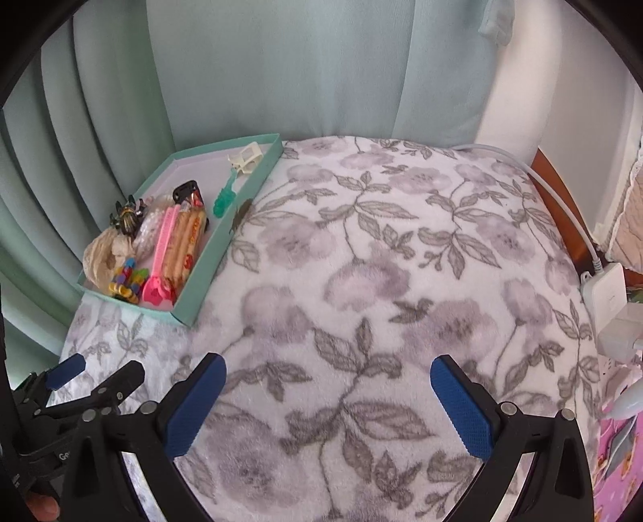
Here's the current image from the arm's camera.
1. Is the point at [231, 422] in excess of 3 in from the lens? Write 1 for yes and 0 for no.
1
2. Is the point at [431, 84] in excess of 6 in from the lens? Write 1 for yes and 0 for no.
1
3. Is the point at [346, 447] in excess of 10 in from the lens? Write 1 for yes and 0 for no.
0
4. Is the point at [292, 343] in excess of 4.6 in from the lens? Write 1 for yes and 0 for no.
1
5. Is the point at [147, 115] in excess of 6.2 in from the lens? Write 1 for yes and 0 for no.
1
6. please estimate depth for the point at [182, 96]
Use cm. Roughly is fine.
26 cm.
